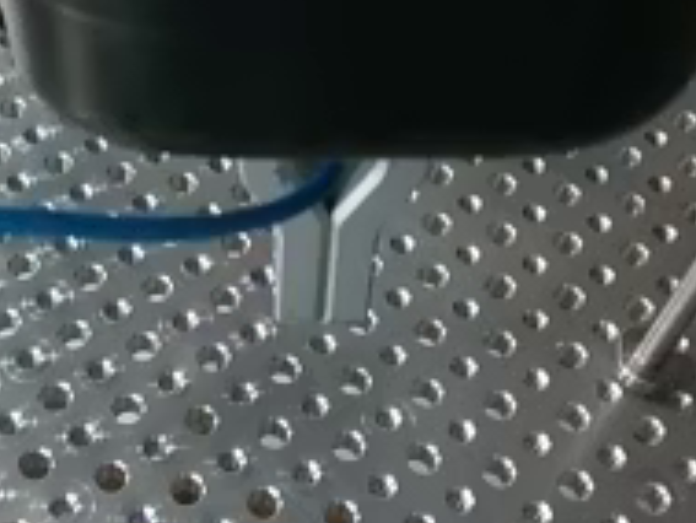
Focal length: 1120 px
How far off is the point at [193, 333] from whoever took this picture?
315 mm
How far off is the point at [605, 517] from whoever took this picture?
301 mm
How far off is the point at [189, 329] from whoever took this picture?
315 mm
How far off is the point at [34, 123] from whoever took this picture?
350 mm
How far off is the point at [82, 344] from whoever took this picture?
307 mm
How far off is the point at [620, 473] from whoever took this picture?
309 mm
